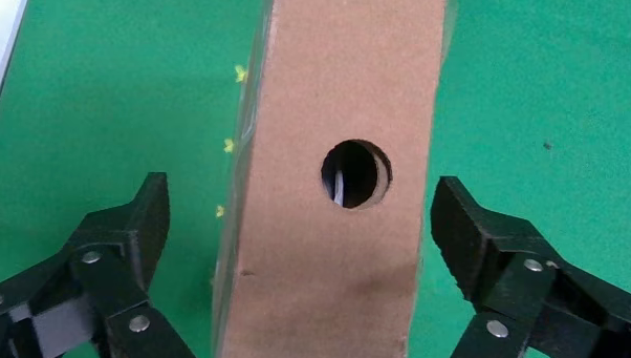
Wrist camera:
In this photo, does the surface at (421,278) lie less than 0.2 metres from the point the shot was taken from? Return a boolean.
False
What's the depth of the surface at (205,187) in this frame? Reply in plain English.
It's about 0.372 metres away.
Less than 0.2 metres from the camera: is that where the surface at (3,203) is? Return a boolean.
False
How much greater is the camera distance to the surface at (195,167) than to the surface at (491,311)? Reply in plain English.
Looks like 0.277 metres.
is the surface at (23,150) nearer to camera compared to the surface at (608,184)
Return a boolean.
True
